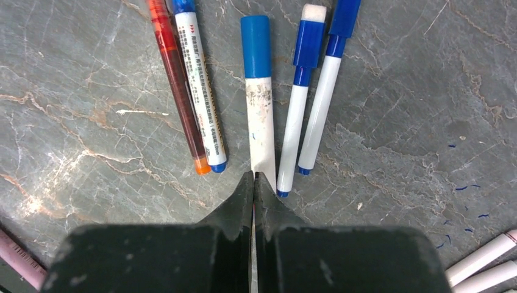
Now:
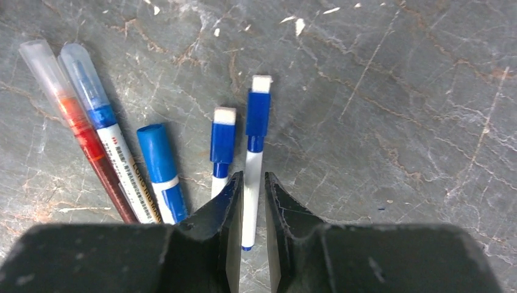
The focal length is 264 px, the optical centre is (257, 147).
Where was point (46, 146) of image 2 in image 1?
[117, 36]
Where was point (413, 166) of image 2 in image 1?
[495, 99]
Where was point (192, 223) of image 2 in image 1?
on the gripper
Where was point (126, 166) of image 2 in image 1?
[198, 60]
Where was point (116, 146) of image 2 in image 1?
[192, 35]
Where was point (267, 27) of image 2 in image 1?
out of view
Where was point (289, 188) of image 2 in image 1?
[358, 110]
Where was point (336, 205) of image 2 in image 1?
[404, 136]
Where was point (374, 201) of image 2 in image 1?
[446, 135]
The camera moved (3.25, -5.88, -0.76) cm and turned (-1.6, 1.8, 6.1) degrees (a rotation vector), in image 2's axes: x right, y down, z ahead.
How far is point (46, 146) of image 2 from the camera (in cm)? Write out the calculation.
Same point in image 1: (117, 36)
Lens distortion: small
Corrected for the turn = (117, 36) rotated by (1.6, -1.8, -6.1) degrees = (93, 42)
Shift in y = 42 − 146 = -104 px
Pixels from centre = 42 − 147 = -105 px
Depth = (focal length × move down − pixels from centre × move ahead) / shift = (264 × (-5.88) − (-105) × (-0.76)) / (-104) = (-1552.32 − 79.8) / (-104) = -1632.12 / (-104) = 15.7 cm
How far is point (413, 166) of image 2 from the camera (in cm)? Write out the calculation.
Same point in image 1: (495, 99)
Lens distortion: small
Corrected for the turn = (495, 99) rotated by (1.6, -1.8, -6.1) degrees = (475, 69)
Shift in y = 69 − 166 = -97 px
Pixels from centre = 69 − 147 = -78 px
Depth = (focal length × move down − pixels from centre × move ahead) / shift = (264 × (-5.88) − (-78) × (-0.76)) / (-97) = (-1552.32 − 59.28) / (-97) = -1611.6 / (-97) = 16.6 cm
